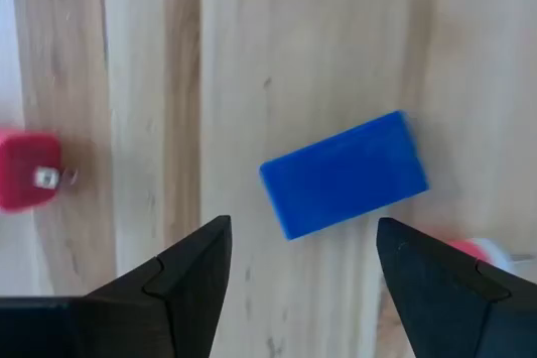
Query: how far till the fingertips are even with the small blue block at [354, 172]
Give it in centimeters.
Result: Looks like 3.0 cm.
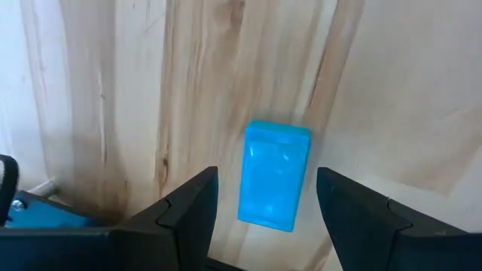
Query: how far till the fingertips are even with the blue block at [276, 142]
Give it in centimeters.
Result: Looks like 3.3 cm.
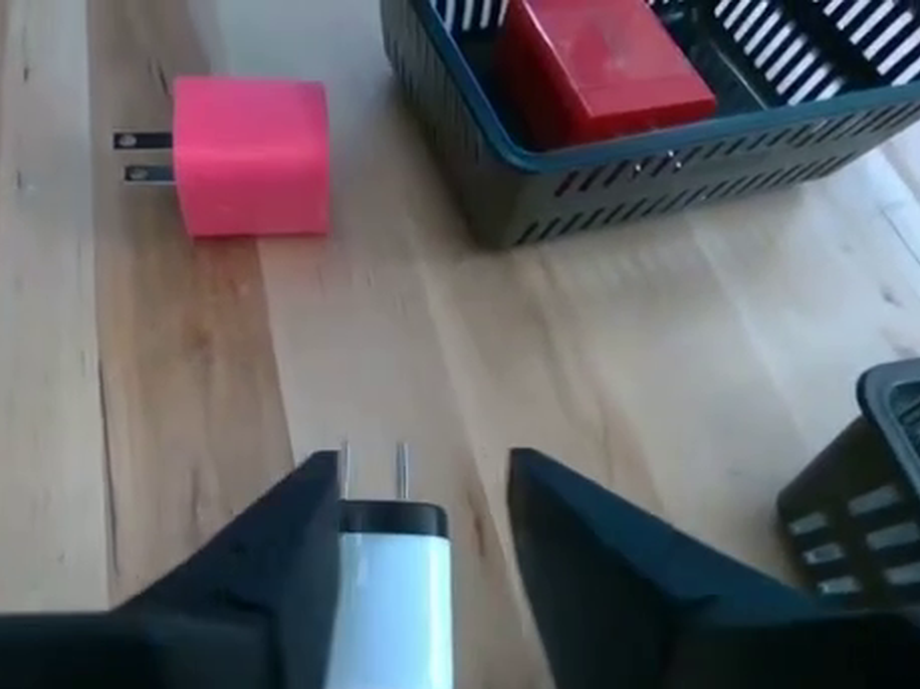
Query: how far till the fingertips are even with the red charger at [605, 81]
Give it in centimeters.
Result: Looks like 10.8 cm.
